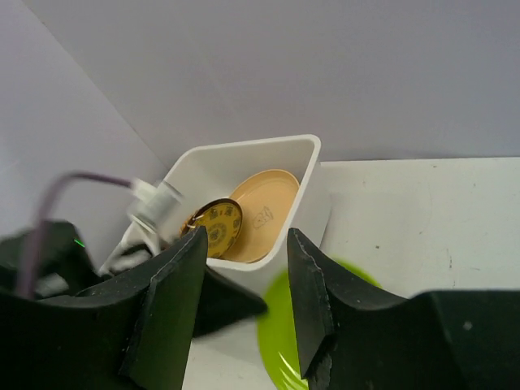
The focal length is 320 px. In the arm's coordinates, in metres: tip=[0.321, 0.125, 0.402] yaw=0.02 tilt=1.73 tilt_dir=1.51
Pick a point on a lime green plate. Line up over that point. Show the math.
Lime green plate: pixel (280, 333)
Spot straight below the gripper: below the image
Error right in the image ≈ -0.064 m
Error up in the image ≈ 0.057 m
Image right, in the arm's axes = (cos(yaw), sin(yaw)) = (cos(0.02), sin(0.02)) = (1.000, 0.020)
Image up, in the arm's axes = (-sin(yaw), cos(yaw)) = (-0.020, 1.000)
Move = error right · image right + error up · image up = -0.064 · (1.000, 0.020) + 0.057 · (-0.020, 1.000) = (-0.065, 0.056) m
Target = tip + move = (0.321, 0.125) + (-0.065, 0.056) = (0.256, 0.181) m
Distance to move = √((-0.065)² + 0.056²) = 0.086 m
Lined up to begin with (within 0.02 m)? 0.086 ≥ 0.02, so no
